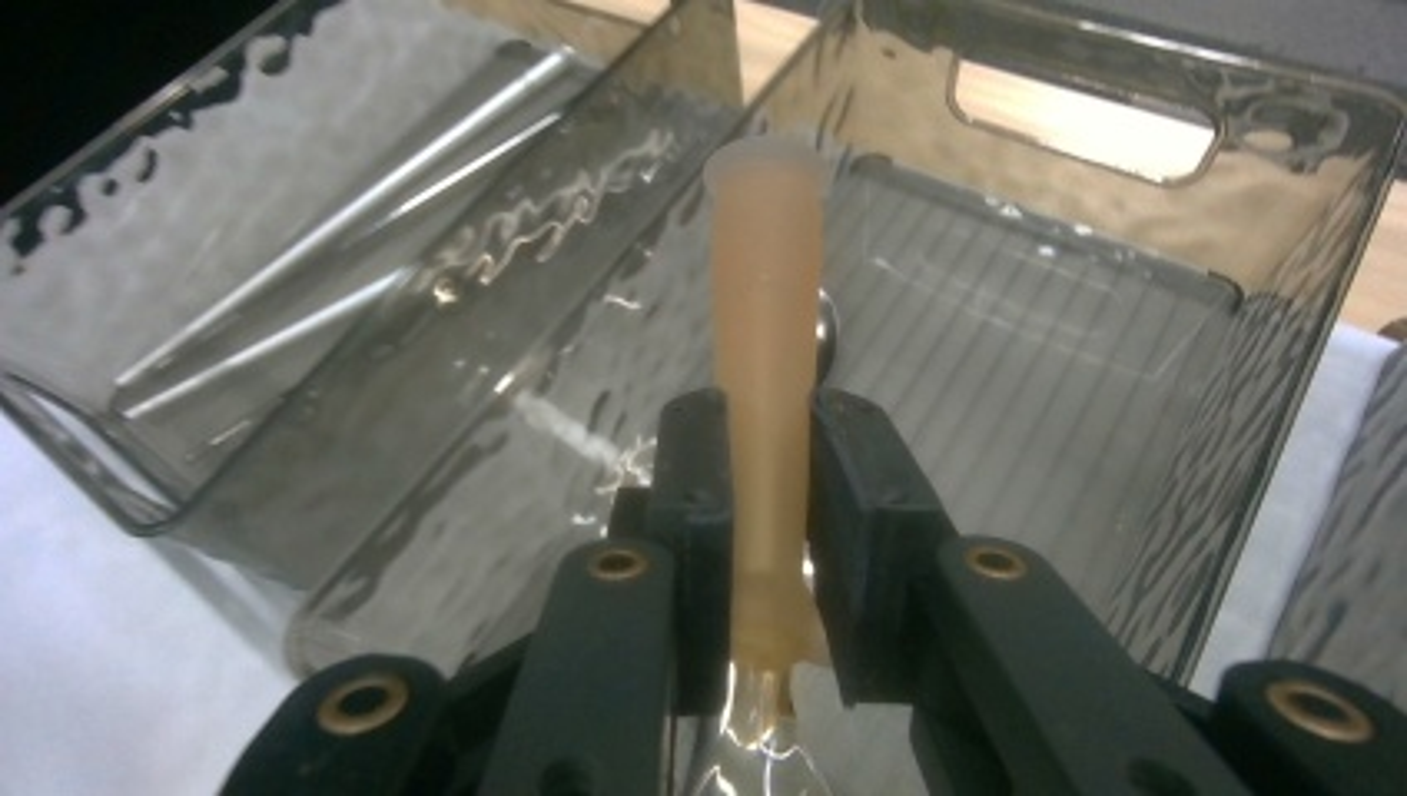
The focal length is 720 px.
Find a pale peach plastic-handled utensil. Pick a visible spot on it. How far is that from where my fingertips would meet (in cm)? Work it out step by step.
Where the fingertips would meet: at (759, 441), depth ≈ 11.2 cm
Pale peach plastic-handled utensil: at (764, 333), depth ≈ 9.0 cm
Ahead = object depth − fingertip depth = 9.0 − 11.2 = -2.2 cm
Right of the fingertips ≈ -0.1 cm
Down from the fingertips ≈ -1.5 cm
Distance = √(ahead² + right² + down²) = √((-2.2)² + (-0.1)² + (-1.5)²) = 2.7 cm
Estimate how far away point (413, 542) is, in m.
0.174
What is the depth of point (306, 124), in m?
0.309
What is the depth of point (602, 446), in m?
0.232
